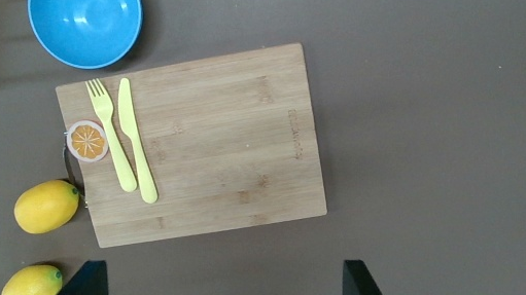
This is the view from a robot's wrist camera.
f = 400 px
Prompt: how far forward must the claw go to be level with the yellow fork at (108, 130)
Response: 36.6 centimeters

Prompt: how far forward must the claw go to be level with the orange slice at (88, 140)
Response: 37.1 centimeters

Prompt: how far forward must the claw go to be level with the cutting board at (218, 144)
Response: 37.0 centimeters

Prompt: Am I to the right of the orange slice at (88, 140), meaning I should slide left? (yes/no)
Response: yes

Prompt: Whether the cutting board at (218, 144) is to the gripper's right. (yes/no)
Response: no

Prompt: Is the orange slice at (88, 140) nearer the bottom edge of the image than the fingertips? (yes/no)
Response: no

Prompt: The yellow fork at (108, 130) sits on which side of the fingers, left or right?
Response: left

